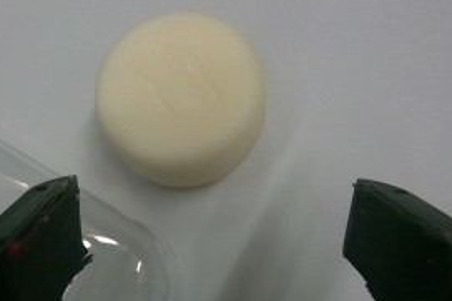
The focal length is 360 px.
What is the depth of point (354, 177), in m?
0.15
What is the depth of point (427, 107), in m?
0.15
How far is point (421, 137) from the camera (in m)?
0.15
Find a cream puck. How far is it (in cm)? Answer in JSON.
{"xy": [181, 97], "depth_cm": 13.0}
